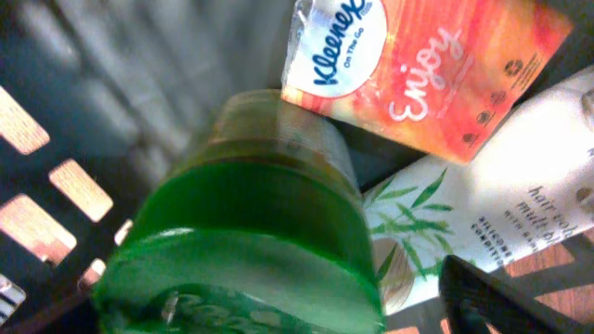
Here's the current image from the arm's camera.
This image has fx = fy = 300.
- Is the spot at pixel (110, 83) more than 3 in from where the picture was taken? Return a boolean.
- true
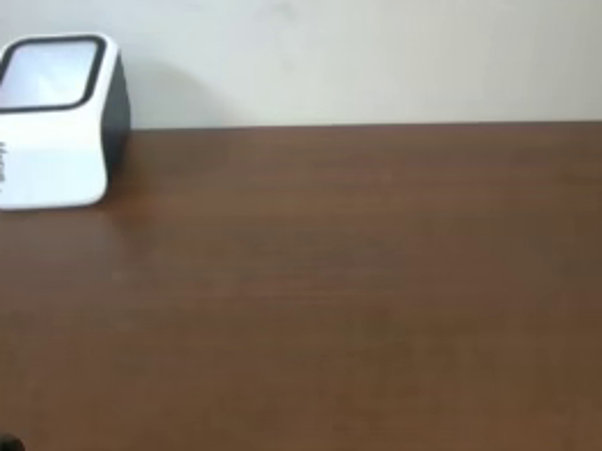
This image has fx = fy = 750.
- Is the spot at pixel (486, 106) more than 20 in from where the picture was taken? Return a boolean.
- true
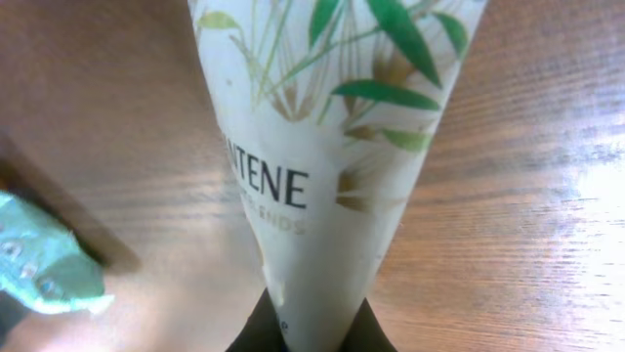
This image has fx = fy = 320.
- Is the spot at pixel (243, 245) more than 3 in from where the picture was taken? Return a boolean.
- true
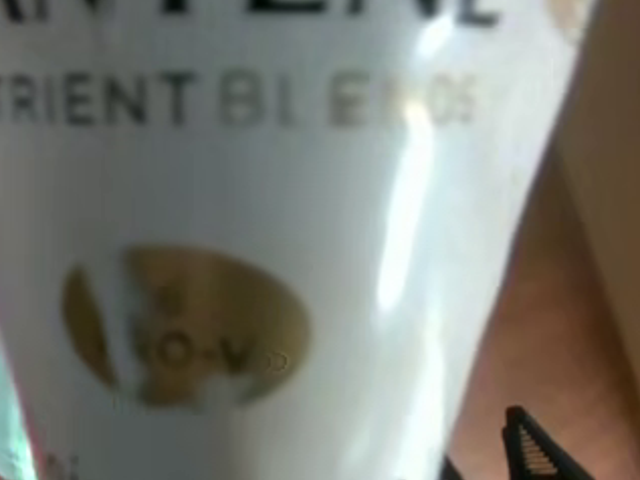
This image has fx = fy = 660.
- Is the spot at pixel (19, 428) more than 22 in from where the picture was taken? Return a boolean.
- false
